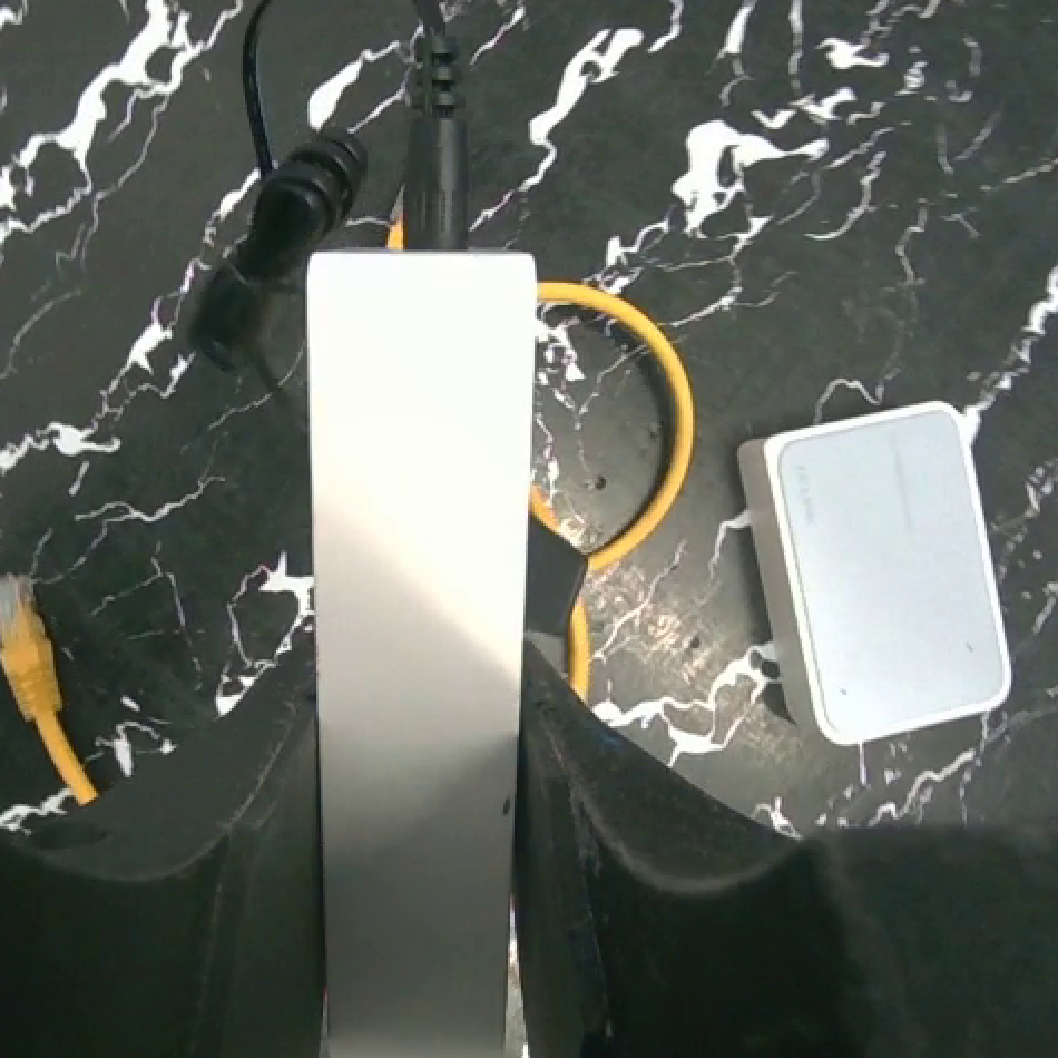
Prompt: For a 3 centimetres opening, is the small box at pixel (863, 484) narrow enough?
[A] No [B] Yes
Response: A

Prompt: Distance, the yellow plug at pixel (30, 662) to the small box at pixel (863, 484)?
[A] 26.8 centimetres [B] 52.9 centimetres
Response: A

